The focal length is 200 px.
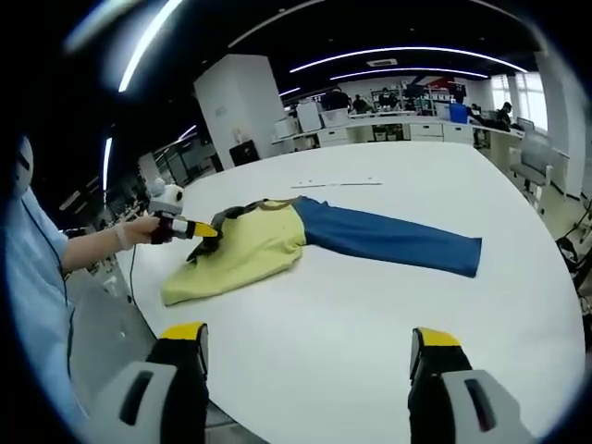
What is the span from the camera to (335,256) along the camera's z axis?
0.949 ft

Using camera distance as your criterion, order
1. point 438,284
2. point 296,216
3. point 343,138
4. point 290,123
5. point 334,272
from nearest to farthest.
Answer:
point 438,284 < point 334,272 < point 296,216 < point 343,138 < point 290,123

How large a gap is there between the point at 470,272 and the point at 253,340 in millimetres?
290

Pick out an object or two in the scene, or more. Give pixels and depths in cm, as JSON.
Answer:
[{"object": "blue sleeve", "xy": [388, 239], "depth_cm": 27.9}, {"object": "thin pale template strip", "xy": [338, 183], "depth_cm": 53.7}, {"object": "table", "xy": [370, 314], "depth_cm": 20.1}, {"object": "shirt", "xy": [246, 250], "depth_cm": 35.6}]

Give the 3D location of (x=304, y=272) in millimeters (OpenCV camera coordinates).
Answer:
(-1, 52, 283)

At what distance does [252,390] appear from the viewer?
0.161m

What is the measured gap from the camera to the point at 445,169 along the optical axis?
17.12 inches

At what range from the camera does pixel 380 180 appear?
1.563ft

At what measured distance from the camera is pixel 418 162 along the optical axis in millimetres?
521

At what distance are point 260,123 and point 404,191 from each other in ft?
9.576

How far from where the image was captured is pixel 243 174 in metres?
1.046

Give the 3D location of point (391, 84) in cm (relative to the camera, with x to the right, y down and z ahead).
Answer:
(251.4, -445.6, 402.0)

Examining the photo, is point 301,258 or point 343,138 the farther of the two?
point 343,138

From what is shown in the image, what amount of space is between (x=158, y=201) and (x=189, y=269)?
157 millimetres

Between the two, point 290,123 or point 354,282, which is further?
point 290,123

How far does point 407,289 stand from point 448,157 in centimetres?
59.4

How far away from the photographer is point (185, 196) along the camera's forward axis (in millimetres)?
1212

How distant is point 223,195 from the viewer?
0.820 m
